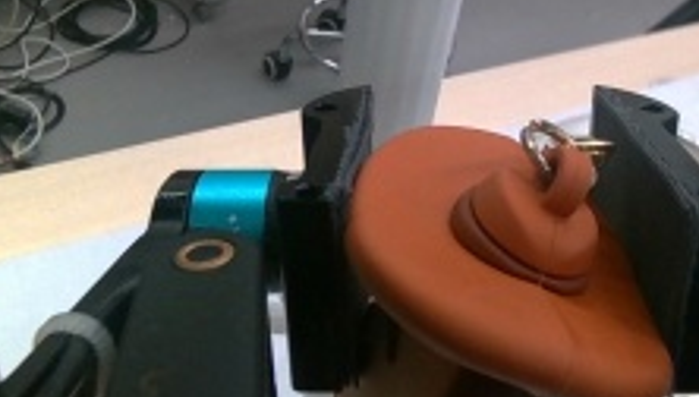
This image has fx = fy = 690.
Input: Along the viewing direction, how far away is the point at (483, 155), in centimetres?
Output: 9.8 centimetres
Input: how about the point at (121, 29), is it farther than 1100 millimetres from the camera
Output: Yep
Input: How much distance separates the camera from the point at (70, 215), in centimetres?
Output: 38.8 centimetres
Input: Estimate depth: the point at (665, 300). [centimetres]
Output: 8.1 centimetres
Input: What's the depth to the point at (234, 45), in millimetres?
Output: 1517 millimetres
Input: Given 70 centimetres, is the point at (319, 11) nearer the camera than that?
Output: Nope
